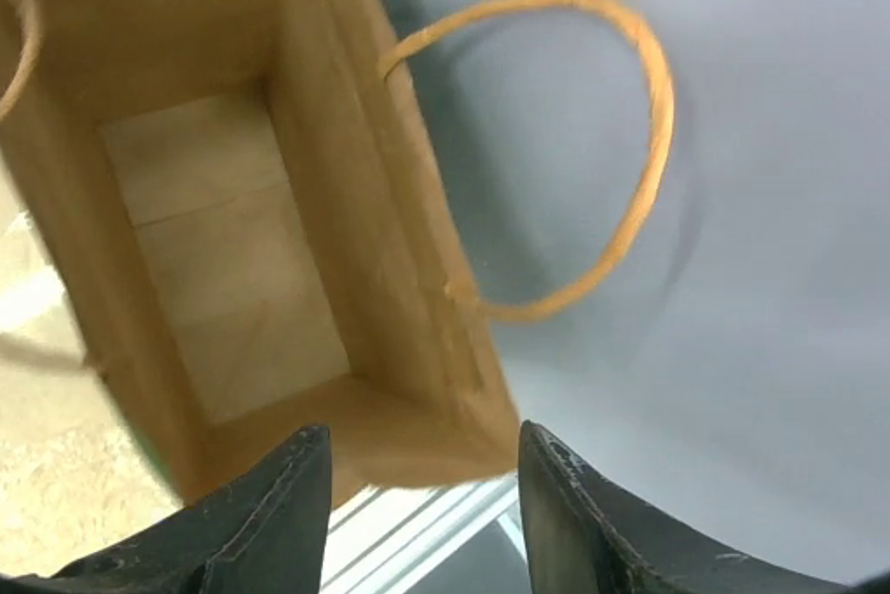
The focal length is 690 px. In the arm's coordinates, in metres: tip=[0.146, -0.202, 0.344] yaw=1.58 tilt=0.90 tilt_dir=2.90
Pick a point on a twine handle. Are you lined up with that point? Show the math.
Twine handle: at (609, 9)
Going straight down, the gripper lands at: (282, 371)
Error right in the picture ≈ 0.051 m
Error up in the picture ≈ 0.105 m
Picture right, in the arm's axes = (cos(yaw), sin(yaw)) = (cos(1.58), sin(1.58)) = (-0.009, 1.000)
Picture up, in the arm's axes = (-sin(yaw), cos(yaw)) = (-1.000, -0.009)
Move = error right × picture right + error up × picture up = 0.051 × (-0.009, 1.000) + 0.105 × (-1.000, -0.009) = (-0.105, 0.050) m
Target = tip + move = (0.146, -0.202) + (-0.105, 0.050) = (0.041, -0.152) m
Distance to move = √((-0.105)² + 0.050²) = 0.116 m
Lined up (within 0.02 m)? 0.116 ≥ 0.02, so no
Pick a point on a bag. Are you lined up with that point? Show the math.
Bag: at (213, 142)
Going straight down, the gripper lands at: (282, 371)
Error right in the picture ≈ -0.046 m
Error up in the picture ≈ 0.151 m
Picture right, in the arm's axes = (cos(yaw), sin(yaw)) = (cos(1.58), sin(1.58)) = (-0.009, 1.000)
Picture up, in the arm's axes = (-sin(yaw), cos(yaw)) = (-1.000, -0.009)
Move = error right × picture right + error up × picture up = -0.046 × (-0.009, 1.000) + 0.151 × (-1.000, -0.009) = (-0.151, -0.047) m
Target = tip + move = (0.146, -0.202) + (-0.151, -0.047) = (-0.005, -0.249) m
Distance to move = √((-0.151)² + (-0.047)²) = 0.158 m
Lined up (within 0.02 m)? 0.158 ≥ 0.02, so no
